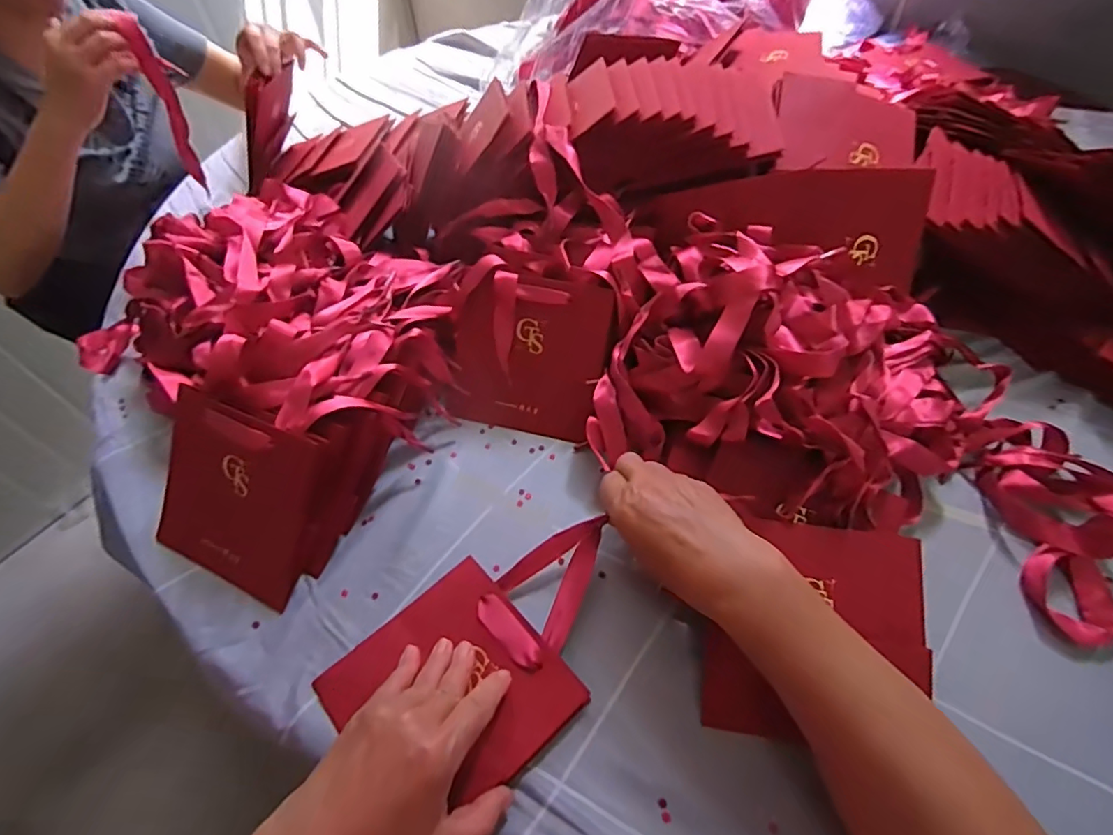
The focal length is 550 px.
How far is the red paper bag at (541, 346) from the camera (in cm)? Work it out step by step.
Edges: (544, 278), (512, 429)
Actual size ~ 13.9 cm
Apparent size = sqrt((544 - 512)**2 + (429 - 278)**2) = 154 px
Distance from the camera = focal length * actual size / apparent size = 550 * 13.9 / 154 = 49.6 cm
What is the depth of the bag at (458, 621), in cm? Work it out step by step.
Edges: (337, 730), (604, 515)
Actual size ~ 24.2 cm
Apparent size = sqrt((604 - 337)**2 + (730 - 515)**2) = 343 px
Distance from the camera = focal length * actual size / apparent size = 550 * 24.2 / 343 = 38.8 cm
